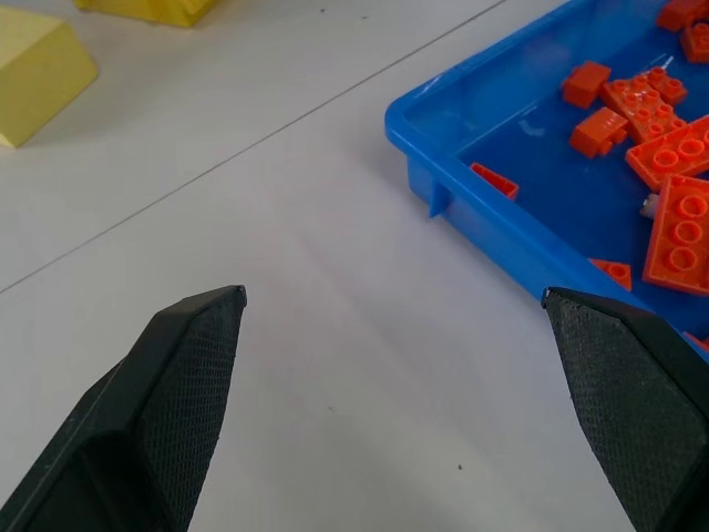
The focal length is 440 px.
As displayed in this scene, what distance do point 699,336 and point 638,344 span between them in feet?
0.60

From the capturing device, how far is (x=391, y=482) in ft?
0.59

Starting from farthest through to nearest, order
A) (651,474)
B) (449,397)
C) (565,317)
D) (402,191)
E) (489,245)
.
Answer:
(402,191), (489,245), (449,397), (565,317), (651,474)

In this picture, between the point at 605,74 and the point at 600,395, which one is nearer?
the point at 600,395

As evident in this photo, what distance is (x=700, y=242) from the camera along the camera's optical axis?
8.49 inches

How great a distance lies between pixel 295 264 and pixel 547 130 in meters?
0.18

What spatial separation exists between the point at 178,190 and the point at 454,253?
178mm

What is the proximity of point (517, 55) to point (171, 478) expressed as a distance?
26.9 cm

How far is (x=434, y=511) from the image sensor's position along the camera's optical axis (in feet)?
0.57

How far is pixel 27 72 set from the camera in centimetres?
31.9

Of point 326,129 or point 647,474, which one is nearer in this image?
point 647,474

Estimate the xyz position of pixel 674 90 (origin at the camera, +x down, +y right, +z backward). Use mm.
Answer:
(-114, 205, -275)

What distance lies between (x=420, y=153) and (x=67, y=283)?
211 mm

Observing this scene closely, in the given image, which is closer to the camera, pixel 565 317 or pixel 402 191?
pixel 565 317

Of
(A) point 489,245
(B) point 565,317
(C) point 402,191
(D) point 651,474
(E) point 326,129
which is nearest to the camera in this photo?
(D) point 651,474

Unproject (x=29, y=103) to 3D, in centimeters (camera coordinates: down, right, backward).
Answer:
(-12.5, -24.5, -32.8)

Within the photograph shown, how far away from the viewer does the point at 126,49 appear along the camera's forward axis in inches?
15.14

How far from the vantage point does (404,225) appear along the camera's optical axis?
252 mm

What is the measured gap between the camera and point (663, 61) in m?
0.30

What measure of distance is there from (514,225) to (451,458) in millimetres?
103

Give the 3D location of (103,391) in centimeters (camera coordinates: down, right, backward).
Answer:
(1.8, -3.6, -6.2)

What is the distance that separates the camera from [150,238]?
0.26m

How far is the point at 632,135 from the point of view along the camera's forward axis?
270mm
